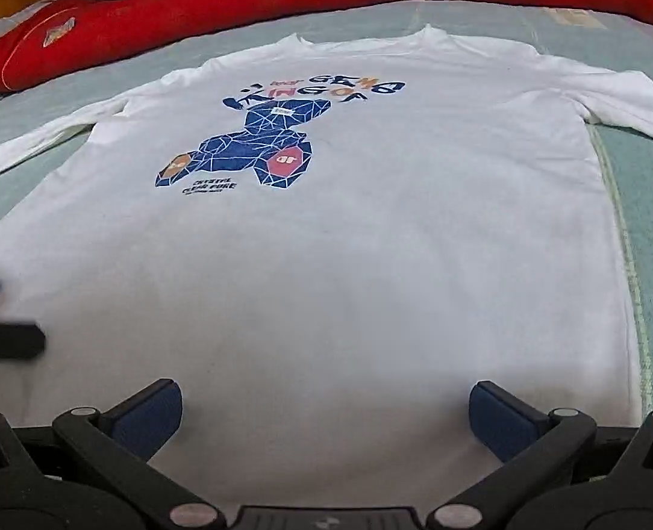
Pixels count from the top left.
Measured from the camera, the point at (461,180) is 22.5 cm away.
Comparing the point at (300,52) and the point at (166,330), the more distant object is the point at (300,52).
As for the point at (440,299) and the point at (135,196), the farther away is the point at (135,196).
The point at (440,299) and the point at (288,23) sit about 65.2 cm from each other.
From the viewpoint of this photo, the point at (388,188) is 22.8 cm away.
